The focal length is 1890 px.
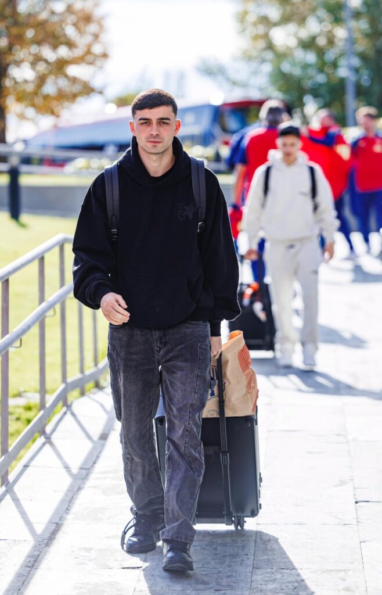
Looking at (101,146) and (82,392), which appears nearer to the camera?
(82,392)

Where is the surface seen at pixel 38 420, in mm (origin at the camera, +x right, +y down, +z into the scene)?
(-807, 651, 10005)

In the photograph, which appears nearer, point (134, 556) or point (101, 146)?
point (134, 556)

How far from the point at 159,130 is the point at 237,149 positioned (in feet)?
35.4

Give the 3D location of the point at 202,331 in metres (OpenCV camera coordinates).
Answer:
(0.04, 0.13, 7.00)

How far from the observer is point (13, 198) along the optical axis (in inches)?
1284

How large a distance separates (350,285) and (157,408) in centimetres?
1348

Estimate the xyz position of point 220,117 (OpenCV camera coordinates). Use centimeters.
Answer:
(87, -535, 5625)

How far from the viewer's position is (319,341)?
1518cm

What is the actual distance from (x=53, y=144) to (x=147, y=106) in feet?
222

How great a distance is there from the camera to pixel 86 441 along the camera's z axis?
400 inches

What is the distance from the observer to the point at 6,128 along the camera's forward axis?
212 feet

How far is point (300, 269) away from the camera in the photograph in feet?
44.9

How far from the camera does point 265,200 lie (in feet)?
44.9

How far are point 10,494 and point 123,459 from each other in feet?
4.43

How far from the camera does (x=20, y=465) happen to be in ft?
30.6

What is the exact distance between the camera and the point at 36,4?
5999cm

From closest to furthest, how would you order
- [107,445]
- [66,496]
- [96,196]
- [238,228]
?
[96,196], [66,496], [107,445], [238,228]

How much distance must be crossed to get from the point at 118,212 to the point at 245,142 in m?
10.2

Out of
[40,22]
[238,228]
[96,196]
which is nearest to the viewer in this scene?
[96,196]

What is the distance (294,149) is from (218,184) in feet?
20.8

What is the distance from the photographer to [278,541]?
7.46 m
